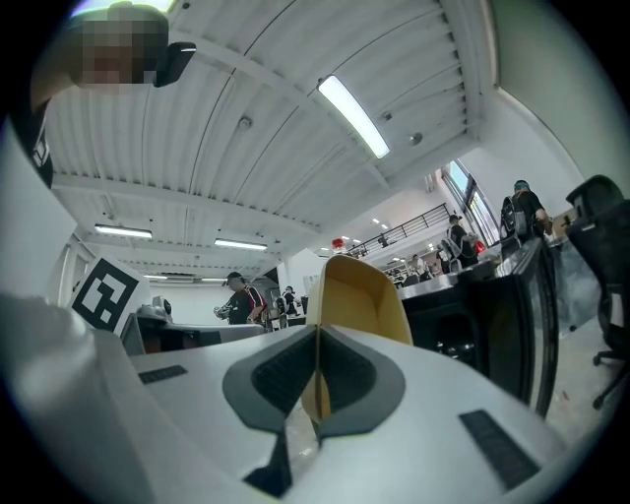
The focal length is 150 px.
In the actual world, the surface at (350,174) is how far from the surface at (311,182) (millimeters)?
roughly 650 mm
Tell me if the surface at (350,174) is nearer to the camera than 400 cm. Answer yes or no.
yes
